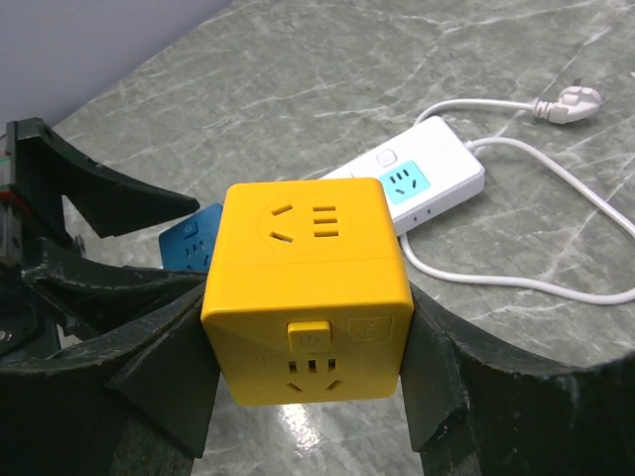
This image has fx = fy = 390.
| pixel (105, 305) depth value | 0.222m. |
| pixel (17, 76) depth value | 0.578m. |
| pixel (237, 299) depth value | 0.106m. |
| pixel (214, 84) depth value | 0.528m. |
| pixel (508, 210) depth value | 0.332m. |
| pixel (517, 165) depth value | 0.349m. |
